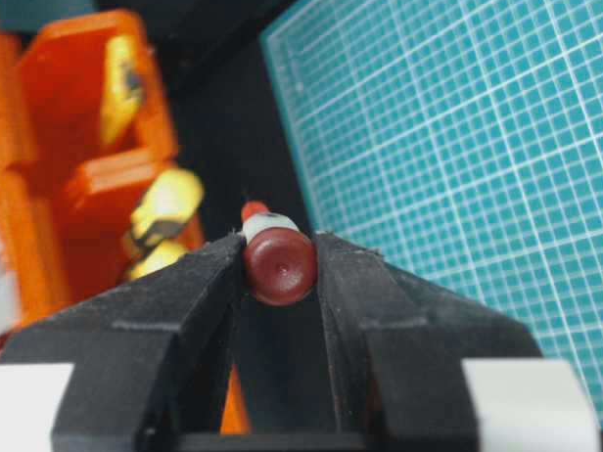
Compute the depth of point column 20, row 77 in camera coordinates. [cm]
42.3cm
For point column 296, row 371 and point column 305, row 268, whose distance to the camera is larger?
point column 296, row 371
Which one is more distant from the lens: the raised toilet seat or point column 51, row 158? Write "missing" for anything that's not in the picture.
missing
how far is it point column 333, row 188 to the dark red end cap located at column 281, row 267
[cm]
Write "missing" for anything that's not in the picture.
35.7cm
